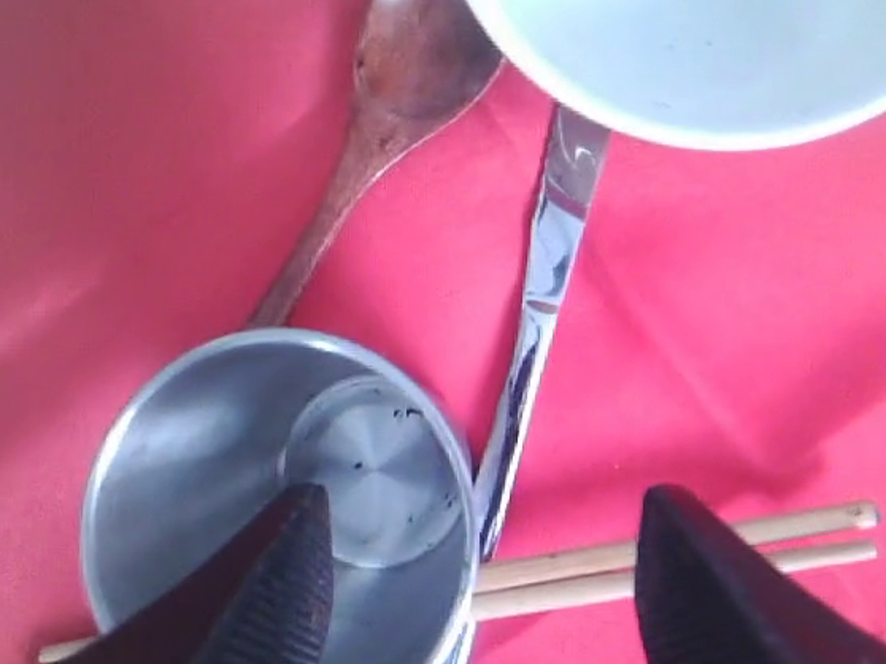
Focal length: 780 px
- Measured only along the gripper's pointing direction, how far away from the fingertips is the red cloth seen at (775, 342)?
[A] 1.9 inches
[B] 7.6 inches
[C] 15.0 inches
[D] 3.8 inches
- [D]
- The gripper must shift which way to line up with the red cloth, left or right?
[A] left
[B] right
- [B]
